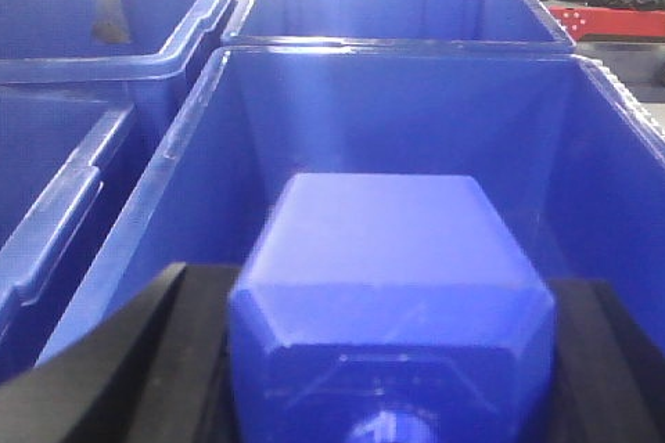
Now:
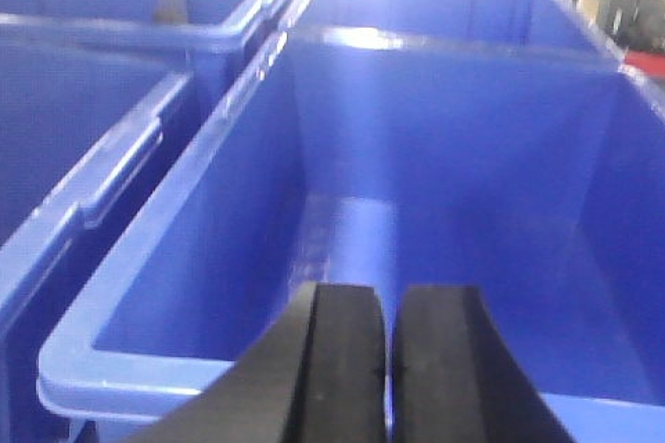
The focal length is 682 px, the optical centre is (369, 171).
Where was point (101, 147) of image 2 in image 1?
[37, 210]
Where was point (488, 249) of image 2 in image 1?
hidden
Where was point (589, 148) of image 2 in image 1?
[548, 138]
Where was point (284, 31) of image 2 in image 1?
[228, 46]
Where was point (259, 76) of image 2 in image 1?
[203, 104]
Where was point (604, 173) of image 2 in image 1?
[564, 163]
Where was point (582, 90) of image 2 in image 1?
[537, 81]
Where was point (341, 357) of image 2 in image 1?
on the gripper
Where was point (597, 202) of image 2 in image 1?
[560, 192]
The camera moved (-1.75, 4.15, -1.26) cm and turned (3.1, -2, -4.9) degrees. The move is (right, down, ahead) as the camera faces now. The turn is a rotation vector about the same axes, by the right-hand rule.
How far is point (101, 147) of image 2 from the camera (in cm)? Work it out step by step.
Same point in image 1: (37, 210)
Lens distortion: small
With the camera's turn undone = (37, 210) rotated by (-3.1, 2, 4.9) degrees = (61, 219)
Disparity in y = 219 - 147 = 72 px
Pixels from centre = 219 - 171 = 48 px
Depth = (focal length * move down - pixels from centre * move ahead) / disparity = (682 * 4.15 - 48 * (-1.26)) / 72 = (2830.3 - (-60.48)) / 72 = 2890.78 / 72 = 40.1 cm
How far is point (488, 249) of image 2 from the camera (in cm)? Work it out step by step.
Same point in image 1: hidden, so can't triangulate
Estimated depth: about 64.8 cm
